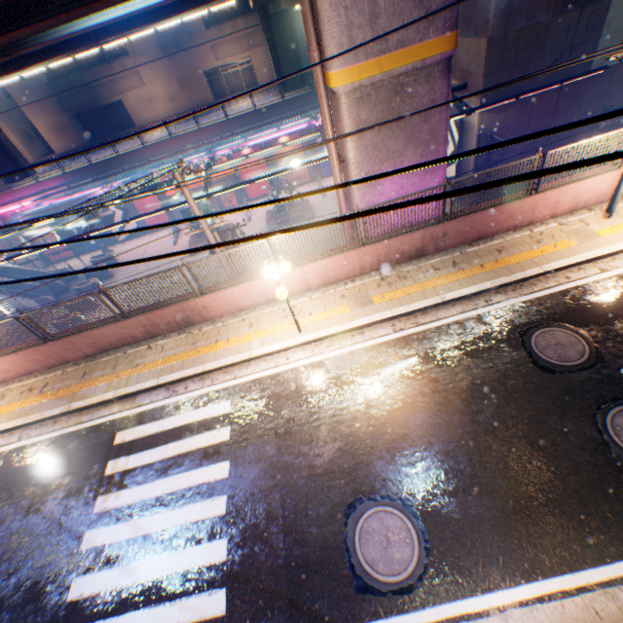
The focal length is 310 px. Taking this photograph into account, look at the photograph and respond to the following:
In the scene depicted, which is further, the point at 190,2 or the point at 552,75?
the point at 190,2

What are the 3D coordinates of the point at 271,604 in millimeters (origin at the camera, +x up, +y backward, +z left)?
(-4809, -5121, 664)

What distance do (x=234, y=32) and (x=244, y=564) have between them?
5070 cm

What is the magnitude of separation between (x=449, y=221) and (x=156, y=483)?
1020cm

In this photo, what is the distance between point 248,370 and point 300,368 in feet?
4.90

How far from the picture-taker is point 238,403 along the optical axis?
7.99 metres

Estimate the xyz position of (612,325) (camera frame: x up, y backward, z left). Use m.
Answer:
(-0.32, -7.03, -6.80)

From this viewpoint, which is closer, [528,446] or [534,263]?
[528,446]

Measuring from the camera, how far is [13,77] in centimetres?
2567

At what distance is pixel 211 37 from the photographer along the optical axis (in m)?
37.7

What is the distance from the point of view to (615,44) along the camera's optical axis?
16.5 metres

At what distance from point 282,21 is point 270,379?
35882 mm

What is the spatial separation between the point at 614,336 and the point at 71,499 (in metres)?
12.8

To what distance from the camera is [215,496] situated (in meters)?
6.52

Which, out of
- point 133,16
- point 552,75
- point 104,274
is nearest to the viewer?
point 133,16

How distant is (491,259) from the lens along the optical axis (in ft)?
29.8

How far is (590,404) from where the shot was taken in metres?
6.03

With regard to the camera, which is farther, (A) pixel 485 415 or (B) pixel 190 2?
(B) pixel 190 2

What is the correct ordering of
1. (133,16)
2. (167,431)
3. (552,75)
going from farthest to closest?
(552,75) > (133,16) > (167,431)

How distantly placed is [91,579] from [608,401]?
1054 cm

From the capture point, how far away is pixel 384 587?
493cm

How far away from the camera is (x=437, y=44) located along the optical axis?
297 inches

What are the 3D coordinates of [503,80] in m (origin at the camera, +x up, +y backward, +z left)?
(12.49, -16.83, -10.39)
